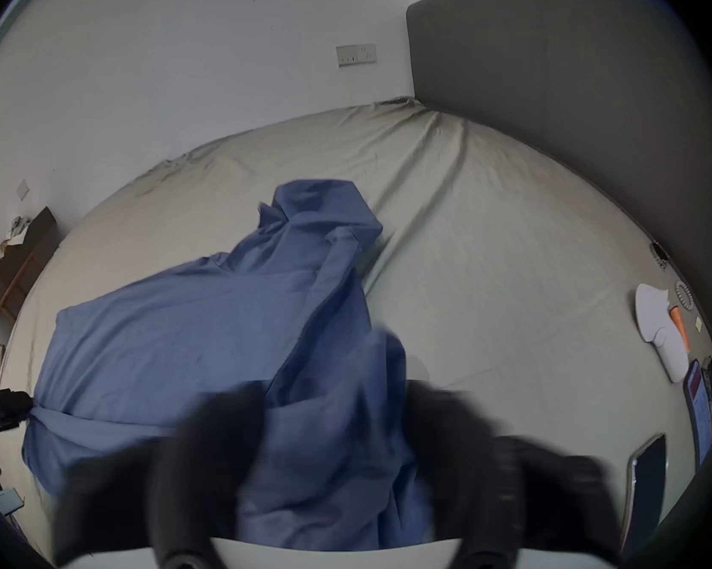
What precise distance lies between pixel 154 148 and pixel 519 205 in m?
1.392

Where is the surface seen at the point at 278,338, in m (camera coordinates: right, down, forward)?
(-0.065, 0.046, 0.192)

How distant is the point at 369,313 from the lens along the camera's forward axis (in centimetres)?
20.4

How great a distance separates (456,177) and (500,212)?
0.349 ft

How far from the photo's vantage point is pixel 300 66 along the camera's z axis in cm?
73.0

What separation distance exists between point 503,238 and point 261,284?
278 millimetres

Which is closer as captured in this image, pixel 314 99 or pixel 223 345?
pixel 223 345

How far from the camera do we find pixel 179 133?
0.764m

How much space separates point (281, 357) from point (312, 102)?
1117mm

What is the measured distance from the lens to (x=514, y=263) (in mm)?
226

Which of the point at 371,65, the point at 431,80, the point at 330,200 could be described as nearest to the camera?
the point at 330,200

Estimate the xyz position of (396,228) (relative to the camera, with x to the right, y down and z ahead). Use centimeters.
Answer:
(4.7, -6.5, 27.7)

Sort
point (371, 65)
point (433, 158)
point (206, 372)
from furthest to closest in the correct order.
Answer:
point (371, 65) > point (433, 158) > point (206, 372)

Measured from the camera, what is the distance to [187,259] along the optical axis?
0.946 feet

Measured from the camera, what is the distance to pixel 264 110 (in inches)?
32.95

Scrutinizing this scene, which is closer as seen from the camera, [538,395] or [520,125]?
[538,395]

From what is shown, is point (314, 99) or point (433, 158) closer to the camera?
point (433, 158)

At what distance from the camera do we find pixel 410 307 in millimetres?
208

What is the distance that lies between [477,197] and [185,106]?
1193 mm

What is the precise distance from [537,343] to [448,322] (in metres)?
0.084

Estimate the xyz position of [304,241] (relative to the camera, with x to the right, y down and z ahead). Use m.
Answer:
(-0.056, -0.047, 0.257)

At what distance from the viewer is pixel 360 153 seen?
452 millimetres

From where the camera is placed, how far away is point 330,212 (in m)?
0.284
